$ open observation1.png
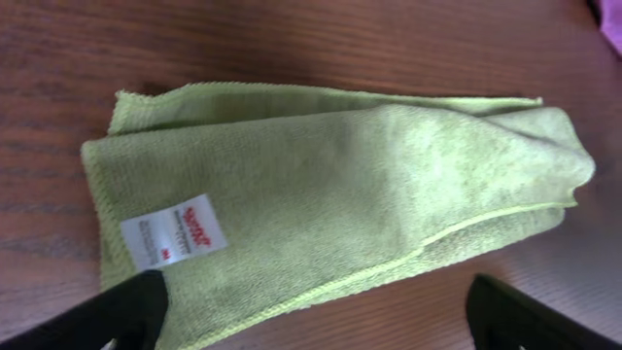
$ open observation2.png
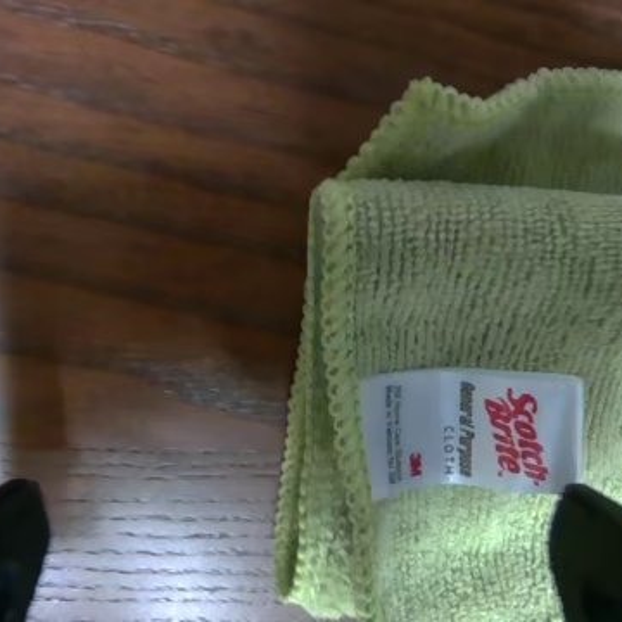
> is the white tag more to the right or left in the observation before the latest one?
Left
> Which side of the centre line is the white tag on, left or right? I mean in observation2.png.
Right
